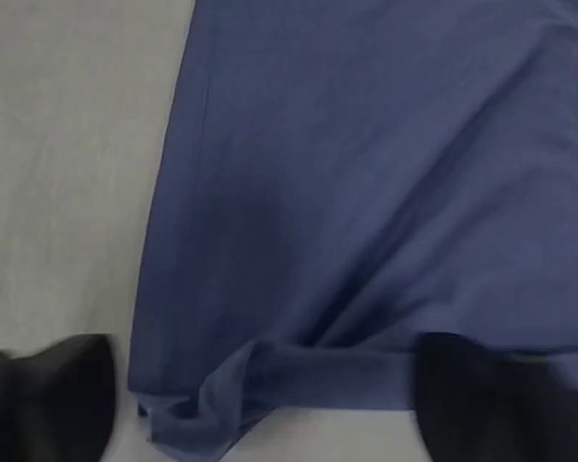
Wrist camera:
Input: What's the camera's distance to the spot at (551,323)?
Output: 19.9 centimeters
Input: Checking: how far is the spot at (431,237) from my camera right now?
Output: 20.8 centimeters
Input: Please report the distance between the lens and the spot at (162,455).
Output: 15.1 centimeters
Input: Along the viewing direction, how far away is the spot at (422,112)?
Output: 24.4 centimeters
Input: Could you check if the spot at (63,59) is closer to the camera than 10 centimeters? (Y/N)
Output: N
